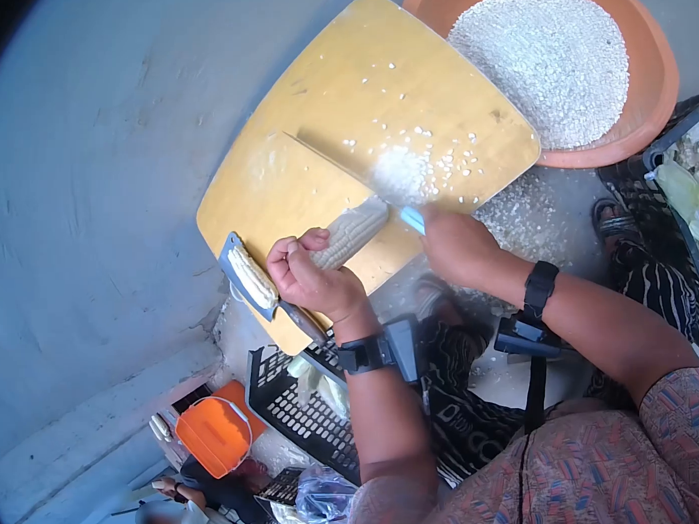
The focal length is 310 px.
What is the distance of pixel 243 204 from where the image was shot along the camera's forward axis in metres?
0.57

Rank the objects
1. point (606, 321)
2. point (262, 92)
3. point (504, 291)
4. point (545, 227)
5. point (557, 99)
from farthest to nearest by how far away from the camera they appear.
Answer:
point (545, 227) > point (262, 92) > point (557, 99) > point (504, 291) > point (606, 321)

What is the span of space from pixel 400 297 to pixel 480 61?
601mm

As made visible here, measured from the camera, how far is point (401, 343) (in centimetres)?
30.4

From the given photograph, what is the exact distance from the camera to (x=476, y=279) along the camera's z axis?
29.8 centimetres

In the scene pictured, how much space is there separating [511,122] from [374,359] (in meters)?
0.33

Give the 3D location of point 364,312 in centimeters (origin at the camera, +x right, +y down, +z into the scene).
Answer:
(1.5, 5.4, 33.1)

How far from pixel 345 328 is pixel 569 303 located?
8.81 inches

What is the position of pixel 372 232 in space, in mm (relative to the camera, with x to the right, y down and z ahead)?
(28, -36, 388)

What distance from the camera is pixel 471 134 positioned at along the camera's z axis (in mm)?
353

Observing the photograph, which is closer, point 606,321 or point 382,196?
point 606,321

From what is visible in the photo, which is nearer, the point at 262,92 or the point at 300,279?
the point at 300,279

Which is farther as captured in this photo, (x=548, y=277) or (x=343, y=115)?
(x=343, y=115)

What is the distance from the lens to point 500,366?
0.69 metres

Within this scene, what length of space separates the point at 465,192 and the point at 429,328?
0.982 feet

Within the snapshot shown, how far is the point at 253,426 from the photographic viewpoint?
1101 mm

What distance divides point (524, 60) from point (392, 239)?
0.39 meters

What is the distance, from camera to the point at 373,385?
12.25 inches

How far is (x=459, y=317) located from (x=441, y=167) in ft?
1.40

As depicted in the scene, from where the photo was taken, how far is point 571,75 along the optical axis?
1.248ft

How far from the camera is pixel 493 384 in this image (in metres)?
0.71

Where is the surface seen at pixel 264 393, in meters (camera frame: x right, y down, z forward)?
(-0.263, 0.371, 0.827)

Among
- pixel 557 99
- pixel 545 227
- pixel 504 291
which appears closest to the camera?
pixel 504 291
